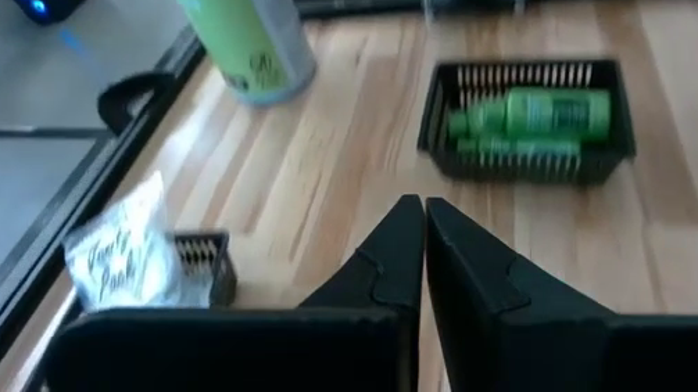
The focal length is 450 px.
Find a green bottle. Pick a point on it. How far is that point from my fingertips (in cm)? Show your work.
Where the fingertips would meet: pixel (420, 225), depth ≈ 11.0 cm
Green bottle: pixel (565, 114), depth ≈ 36.6 cm
Ahead = object depth - fingertip depth = 36.6 - 11.0 = 25.6 cm
Right of the fingertips ≈ 14.2 cm
Down from the fingertips ≈ -4.6 cm
Total distance = √(ahead² + right² + down²) = √(25.6² + 14.2² + (-4.6)²) = 29.6 cm
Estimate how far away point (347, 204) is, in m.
0.404
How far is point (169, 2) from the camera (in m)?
2.981
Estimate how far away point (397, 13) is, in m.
0.596
